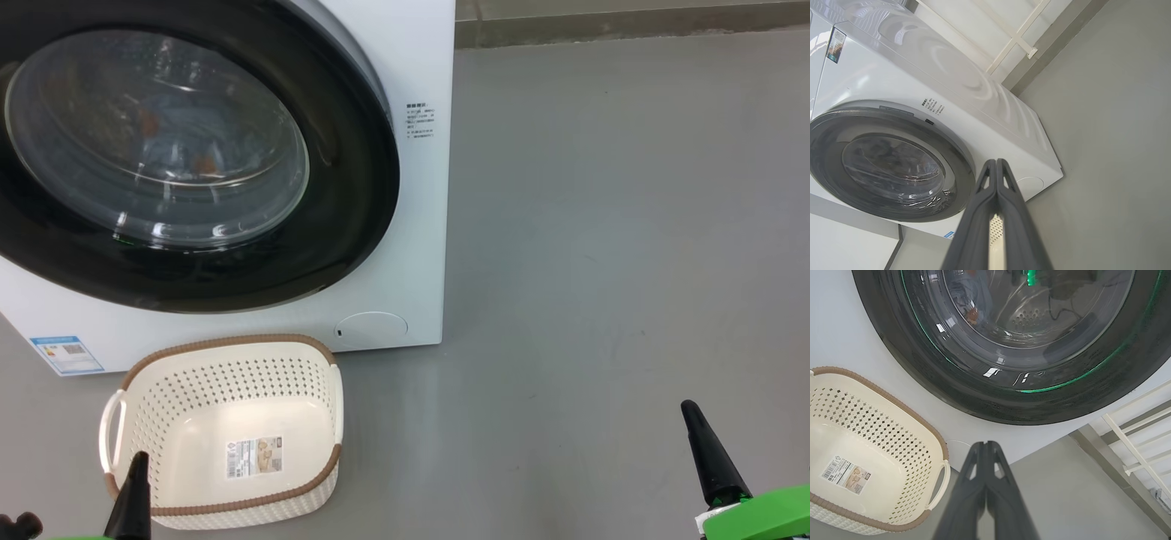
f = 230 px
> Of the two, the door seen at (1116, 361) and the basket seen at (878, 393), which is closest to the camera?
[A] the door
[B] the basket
A
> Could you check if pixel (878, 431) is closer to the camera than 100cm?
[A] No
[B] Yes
B
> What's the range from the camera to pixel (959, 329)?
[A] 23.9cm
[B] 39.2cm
B
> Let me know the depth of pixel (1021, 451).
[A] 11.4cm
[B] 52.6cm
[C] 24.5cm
B
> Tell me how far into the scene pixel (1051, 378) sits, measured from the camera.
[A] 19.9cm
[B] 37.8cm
B
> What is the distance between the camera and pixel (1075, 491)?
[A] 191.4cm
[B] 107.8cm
B
